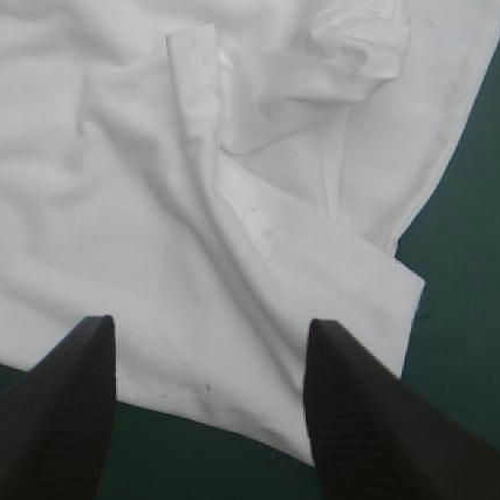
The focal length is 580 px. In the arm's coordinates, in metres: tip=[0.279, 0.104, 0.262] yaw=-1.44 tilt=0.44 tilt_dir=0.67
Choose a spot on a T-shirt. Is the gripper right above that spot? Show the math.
T-shirt: pixel (66, 129)
Going straight down, the gripper lands at: (286, 277)
Offset right in the image ~ -0.121 m
Offset up in the image ~ 0.075 m
Image right, in the arm's axes = (cos(yaw), sin(yaw)) = (cos(-1.44), sin(-1.44)) = (0.130, -0.991)
Image up, in the arm's axes = (-sin(yaw), cos(yaw)) = (0.991, 0.130)
Move = offset right * image right + offset up * image up = -0.121 * (0.130, -0.991) + 0.075 * (0.991, 0.130) = (0.059, 0.130) m
Goal = tip + move = (0.279, 0.104) + (0.059, 0.130) = (0.338, 0.234) m
Length of the move = sqrt(0.059**2 + 0.130**2) = 0.143 m
Lined up (within 0.02 m)? 0.143 >= 0.02, so no
